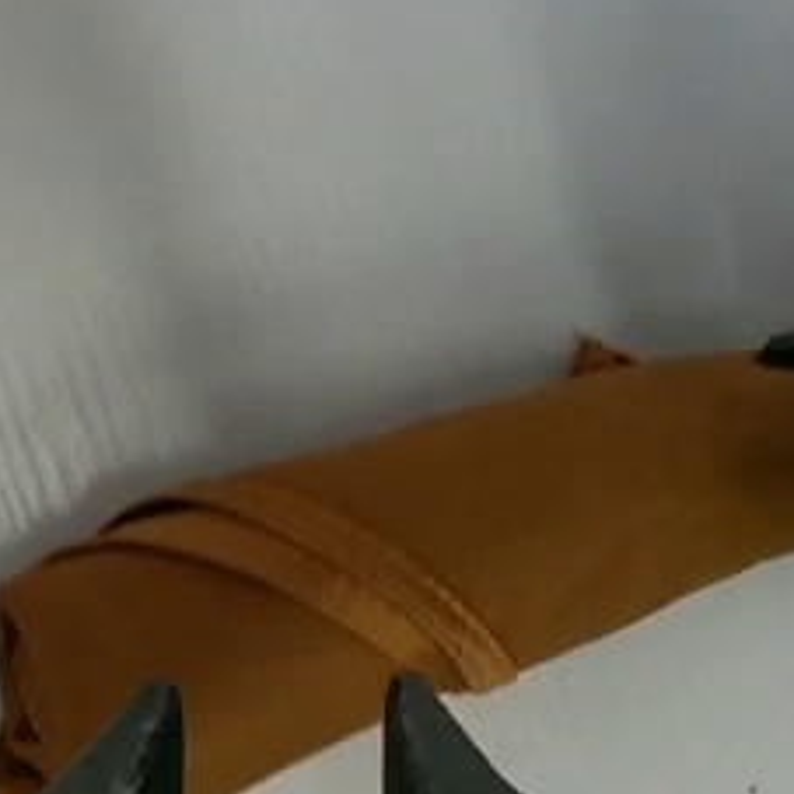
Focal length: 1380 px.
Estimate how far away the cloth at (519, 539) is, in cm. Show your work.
Real span: about 4.4 cm
Edge pixels: (466, 410), (565, 649)
Span in the image = sqrt((565 - 466)^2 + (649 - 410)^2) = 259 px
Depth = focal length * real span / span in the image = 1380 * 4.4 / 259 = 23.4 cm
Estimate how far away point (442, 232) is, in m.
0.25
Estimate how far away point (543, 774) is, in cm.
27.2
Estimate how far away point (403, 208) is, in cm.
24.9
